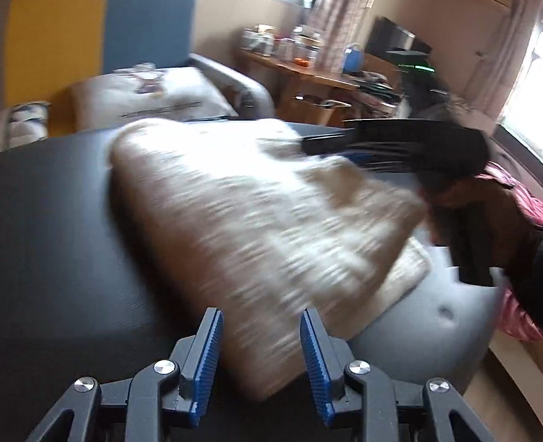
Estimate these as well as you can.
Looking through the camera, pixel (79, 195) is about 25.0 cm away.
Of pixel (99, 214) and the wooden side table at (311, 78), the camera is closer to pixel (99, 214).
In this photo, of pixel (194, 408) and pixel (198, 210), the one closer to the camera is pixel (194, 408).
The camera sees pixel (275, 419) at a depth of 15.1 cm.
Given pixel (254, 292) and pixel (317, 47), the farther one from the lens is pixel (317, 47).
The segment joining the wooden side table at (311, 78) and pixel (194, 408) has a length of 130.4 cm.
